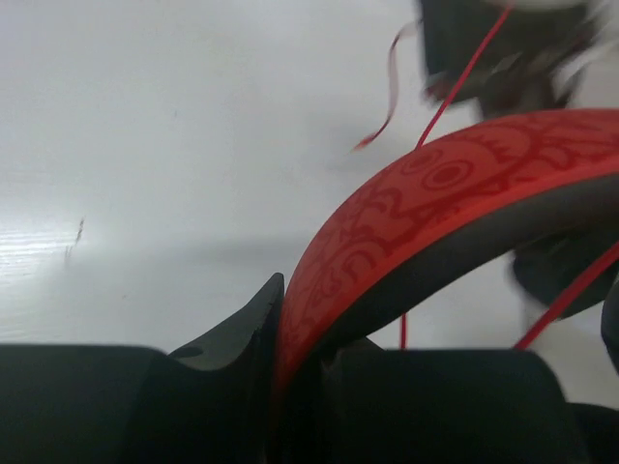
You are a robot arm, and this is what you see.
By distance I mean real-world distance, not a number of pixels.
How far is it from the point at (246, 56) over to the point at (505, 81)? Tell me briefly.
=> Looks like 332 mm.
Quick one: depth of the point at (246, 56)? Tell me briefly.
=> Around 475 mm.
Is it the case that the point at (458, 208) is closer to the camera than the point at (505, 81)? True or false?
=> True.
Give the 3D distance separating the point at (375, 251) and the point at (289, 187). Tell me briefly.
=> Best guess: 439 mm.
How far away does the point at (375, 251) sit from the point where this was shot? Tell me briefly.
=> Around 67 mm.
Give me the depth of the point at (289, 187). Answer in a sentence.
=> I'd say 499 mm.
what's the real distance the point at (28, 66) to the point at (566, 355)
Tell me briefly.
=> Estimated: 966 mm.
